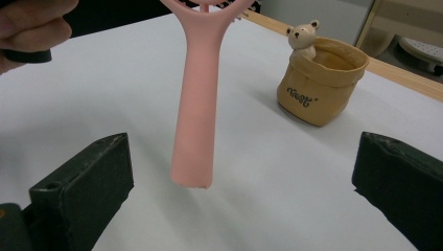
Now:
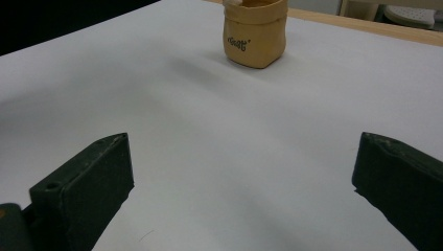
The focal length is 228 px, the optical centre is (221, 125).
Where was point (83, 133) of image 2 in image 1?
hidden
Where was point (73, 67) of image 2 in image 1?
[103, 82]
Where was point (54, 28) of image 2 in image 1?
[78, 24]
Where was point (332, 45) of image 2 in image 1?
[391, 107]
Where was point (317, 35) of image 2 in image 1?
[371, 89]
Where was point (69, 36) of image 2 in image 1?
[95, 36]
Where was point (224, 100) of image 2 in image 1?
[282, 164]
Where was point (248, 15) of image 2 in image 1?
[323, 75]
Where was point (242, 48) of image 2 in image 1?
[305, 104]
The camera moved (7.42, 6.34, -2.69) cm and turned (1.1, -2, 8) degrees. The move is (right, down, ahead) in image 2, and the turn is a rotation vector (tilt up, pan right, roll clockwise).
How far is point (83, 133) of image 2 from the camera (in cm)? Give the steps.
In image 1: hidden, so can't triangulate
Estimated depth ~ 25.0 cm
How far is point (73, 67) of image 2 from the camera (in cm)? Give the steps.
In image 1: (103, 82)
Lens distortion: small
Corrected for the turn = (103, 82) rotated by (-1.1, 2, -8) degrees = (109, 103)
Disparity in x = 109 - 73 = 36 px
Pixels from centre = 109 - 221 = -112 px
Depth = (focal length * move right - pixels from centre * move ahead) / disparity = (228 * 7.42 - (-112) * (-2.69)) / 36 = (1691.76 - 301.28) / 36 = 1390.48 / 36 = 38.6 cm
